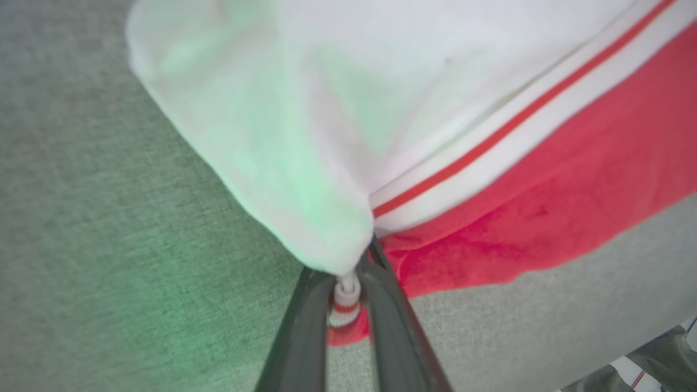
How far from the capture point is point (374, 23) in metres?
0.07

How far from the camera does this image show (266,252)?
3.30 inches

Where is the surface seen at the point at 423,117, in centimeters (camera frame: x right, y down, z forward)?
(2.3, -2.1, 8.0)

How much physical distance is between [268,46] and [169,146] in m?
0.04

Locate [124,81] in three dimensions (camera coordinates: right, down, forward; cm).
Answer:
(-5.4, -2.6, 6.3)

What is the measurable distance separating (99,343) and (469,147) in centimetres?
13.4

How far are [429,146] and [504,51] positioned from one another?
1.45 inches

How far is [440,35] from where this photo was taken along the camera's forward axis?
0.235 ft

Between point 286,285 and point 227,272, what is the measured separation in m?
0.02

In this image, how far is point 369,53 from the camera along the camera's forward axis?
68 mm

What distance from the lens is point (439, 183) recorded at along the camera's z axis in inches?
3.54

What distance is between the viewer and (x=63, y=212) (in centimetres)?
6.6

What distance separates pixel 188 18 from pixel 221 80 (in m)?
0.01

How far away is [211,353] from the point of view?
89 millimetres

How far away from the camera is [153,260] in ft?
0.25

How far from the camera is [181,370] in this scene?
88 millimetres

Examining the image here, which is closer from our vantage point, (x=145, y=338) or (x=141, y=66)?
(x=141, y=66)

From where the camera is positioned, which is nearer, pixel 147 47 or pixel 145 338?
pixel 147 47

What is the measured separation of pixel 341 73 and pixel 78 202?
0.08 m

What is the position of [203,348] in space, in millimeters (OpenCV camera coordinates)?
(-48, 55, 87)
